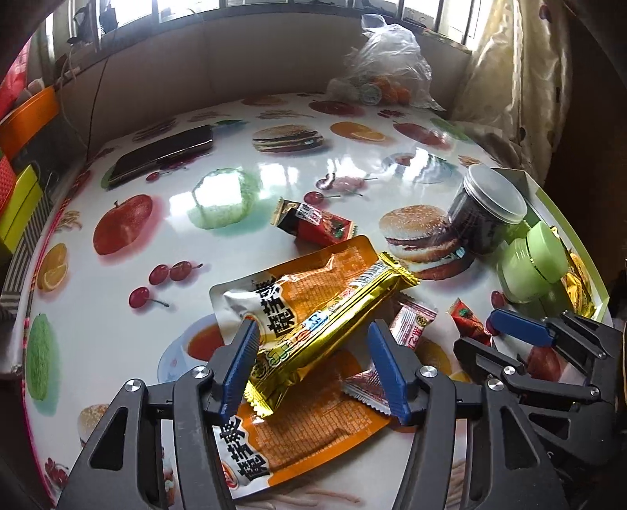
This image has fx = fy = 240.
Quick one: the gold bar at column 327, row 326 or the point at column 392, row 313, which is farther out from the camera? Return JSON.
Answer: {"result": "point at column 392, row 313"}
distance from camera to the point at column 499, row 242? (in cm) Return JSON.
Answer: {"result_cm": 18.1}
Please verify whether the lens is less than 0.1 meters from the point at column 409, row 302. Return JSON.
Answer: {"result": false}
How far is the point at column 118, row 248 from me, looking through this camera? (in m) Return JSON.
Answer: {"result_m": 0.174}
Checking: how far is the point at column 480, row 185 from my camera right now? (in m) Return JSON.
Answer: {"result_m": 0.156}
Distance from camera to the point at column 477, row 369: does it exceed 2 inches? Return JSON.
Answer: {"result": true}
